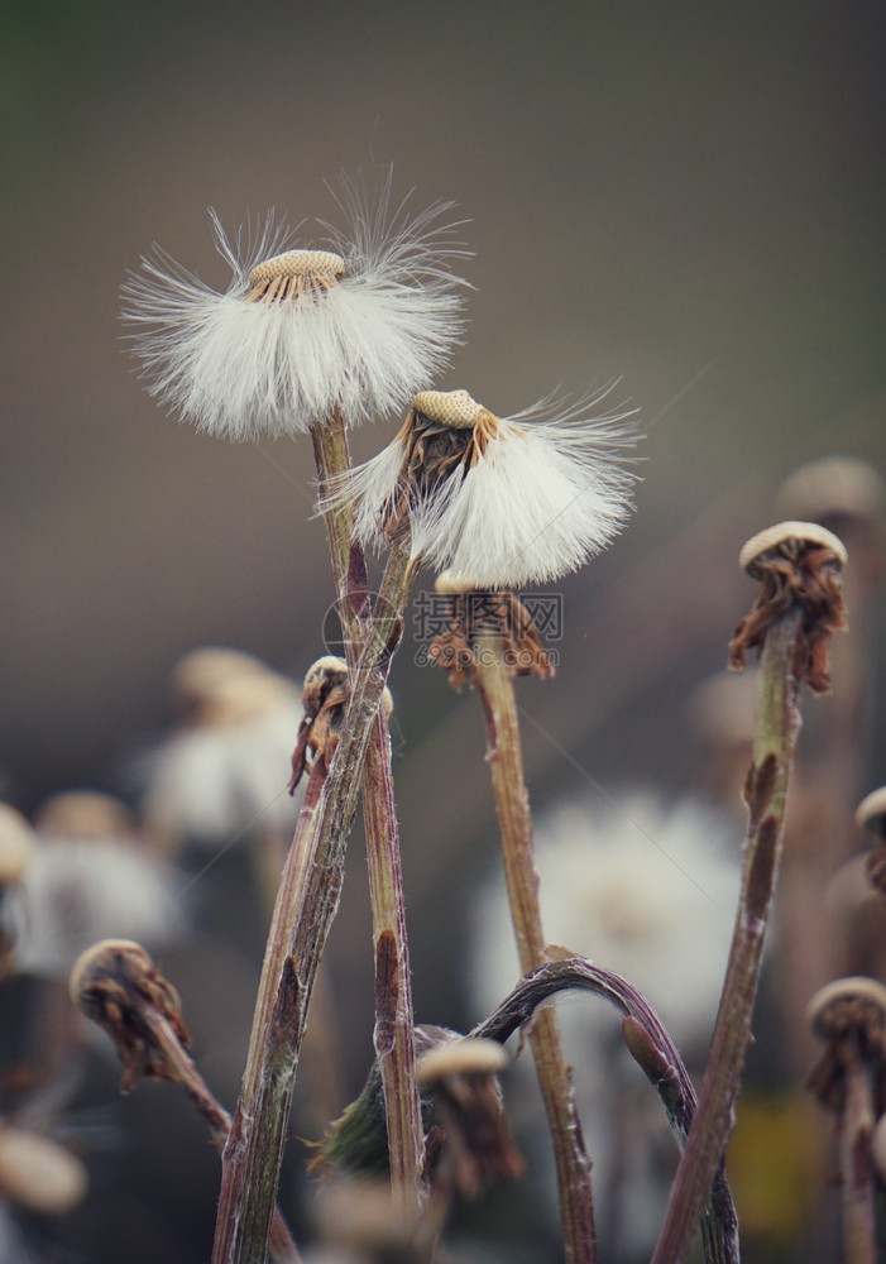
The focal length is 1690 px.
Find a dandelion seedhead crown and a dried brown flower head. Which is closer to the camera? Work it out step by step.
Dandelion seedhead crown: pixel (312, 336), depth ~ 16.6 cm
Dried brown flower head: pixel (790, 584), depth ~ 14.3 cm
Depths: 14.3 < 16.6
Closer: dried brown flower head
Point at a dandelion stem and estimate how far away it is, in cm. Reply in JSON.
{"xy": [382, 871], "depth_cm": 15.9}
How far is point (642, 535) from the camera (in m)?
0.20
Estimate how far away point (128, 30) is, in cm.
19.7
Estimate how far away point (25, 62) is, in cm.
19.9
